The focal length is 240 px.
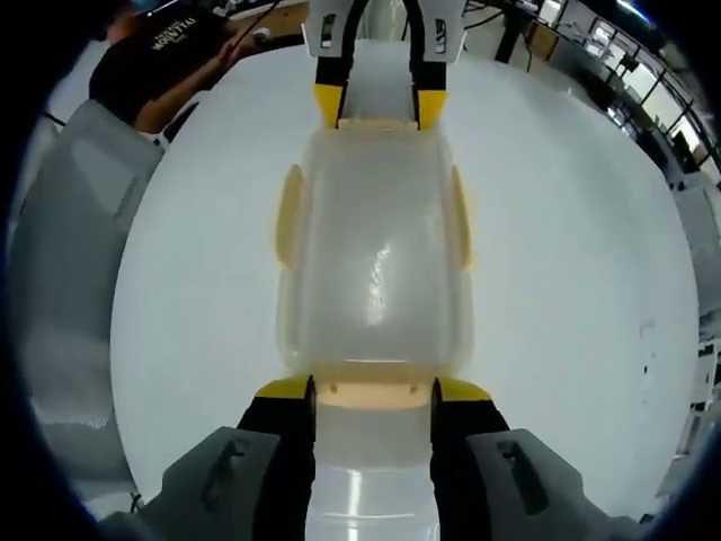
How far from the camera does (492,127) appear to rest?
0.18m

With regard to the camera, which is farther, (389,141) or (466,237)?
(389,141)

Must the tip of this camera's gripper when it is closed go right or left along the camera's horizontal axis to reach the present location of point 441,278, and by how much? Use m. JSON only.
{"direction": "right", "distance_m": 0.031}

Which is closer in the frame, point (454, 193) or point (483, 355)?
point (483, 355)

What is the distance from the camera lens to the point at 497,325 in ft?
0.44

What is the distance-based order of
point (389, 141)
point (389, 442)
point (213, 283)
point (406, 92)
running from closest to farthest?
point (389, 442) < point (213, 283) < point (389, 141) < point (406, 92)

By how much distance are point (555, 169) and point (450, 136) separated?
121 millimetres

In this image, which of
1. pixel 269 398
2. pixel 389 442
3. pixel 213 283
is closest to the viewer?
pixel 269 398

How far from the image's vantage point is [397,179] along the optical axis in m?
0.16

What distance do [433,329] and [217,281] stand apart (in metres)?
0.14

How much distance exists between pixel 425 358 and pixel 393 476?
81 millimetres

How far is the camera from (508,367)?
0.12 meters

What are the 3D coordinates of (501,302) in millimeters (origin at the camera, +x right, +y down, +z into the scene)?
(85, 18, 137)

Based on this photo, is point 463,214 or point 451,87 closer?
point 463,214

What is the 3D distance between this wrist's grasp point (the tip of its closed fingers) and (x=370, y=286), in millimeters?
50

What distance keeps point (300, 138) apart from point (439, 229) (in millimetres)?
138

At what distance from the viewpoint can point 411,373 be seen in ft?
0.38

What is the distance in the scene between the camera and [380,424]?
0.388 ft

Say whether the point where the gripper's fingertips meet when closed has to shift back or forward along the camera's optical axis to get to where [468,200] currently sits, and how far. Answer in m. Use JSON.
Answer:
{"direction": "forward", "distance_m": 0.028}

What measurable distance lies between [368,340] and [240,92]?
326 millimetres

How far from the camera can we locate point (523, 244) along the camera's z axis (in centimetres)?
14.7

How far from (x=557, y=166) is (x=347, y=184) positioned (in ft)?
0.71

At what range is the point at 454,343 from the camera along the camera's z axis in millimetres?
128

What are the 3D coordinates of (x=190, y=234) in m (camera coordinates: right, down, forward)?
(-0.143, -0.032, 0.150)

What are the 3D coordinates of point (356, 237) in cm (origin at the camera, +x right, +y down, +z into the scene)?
(-0.8, -2.3, 14.4)

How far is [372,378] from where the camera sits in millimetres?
111

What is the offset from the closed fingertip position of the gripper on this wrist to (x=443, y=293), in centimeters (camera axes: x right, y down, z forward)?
(3.2, -4.4, 0.7)
